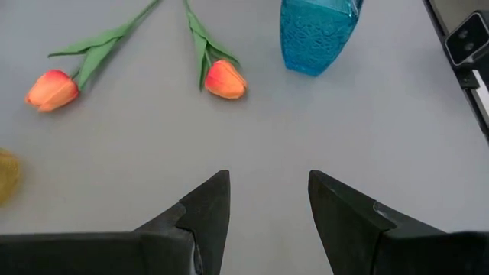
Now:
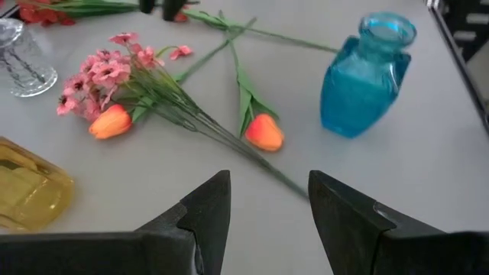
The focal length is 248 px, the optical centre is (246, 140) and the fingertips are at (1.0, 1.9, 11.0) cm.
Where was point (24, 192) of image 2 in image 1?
out of view
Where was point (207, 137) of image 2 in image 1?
[165, 94]
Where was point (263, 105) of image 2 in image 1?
[219, 50]
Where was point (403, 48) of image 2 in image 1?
out of view
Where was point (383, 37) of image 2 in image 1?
out of view
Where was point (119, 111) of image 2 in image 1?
[61, 79]
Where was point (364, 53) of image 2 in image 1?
out of view
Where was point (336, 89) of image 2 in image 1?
[294, 22]
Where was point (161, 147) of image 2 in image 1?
[117, 111]
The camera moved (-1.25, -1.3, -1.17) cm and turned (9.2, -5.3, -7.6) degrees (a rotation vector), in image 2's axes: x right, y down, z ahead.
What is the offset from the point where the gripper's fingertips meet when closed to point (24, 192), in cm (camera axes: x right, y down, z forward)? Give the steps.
Match in image 1: out of view, so can't triangulate
Depth ≈ 20.9 cm
Right of the camera ≈ -19.0 cm
Down from the camera ≈ 4.4 cm
Offset = (right, down, depth) - fingertips = (-19.0, 4.4, 20.9) - (1.0, 1.9, 11.0) = (-20.0, 2.5, 9.9) cm
Between the fingers? no
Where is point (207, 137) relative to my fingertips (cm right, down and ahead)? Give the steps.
Match in image 1: (165, 94)
Lens distortion: small
Without the rotation = (165, 94) rotated by (-9.2, 5.3, 7.6) degrees = (195, 127)
Parallax in x = 195 - 207 = -12 px
Pixels from centre = 195 - 246 = -51 px
Depth = (focal length * move right - pixels from centre * move ahead) / parallax = (248 * (-1.25) - (-51) * (-1.17)) / (-12) = (-310 - 59.67) / (-12) = -369.67 / (-12) = 30.8 cm
Right of the camera = (x - centre x) * depth / focal length = (207 - 246) * 30.8 / 248 = -4.8 cm
Down from the camera = (y - centre y) * depth / focal length = (137 - 140) * 30.8 / 248 = -0.4 cm
Offset = (right, down, depth) - fingertips = (-4.8, -0.4, 30.8) - (1.0, 1.9, 11.0) = (-5.8, -2.3, 19.8) cm
Between the fingers? no
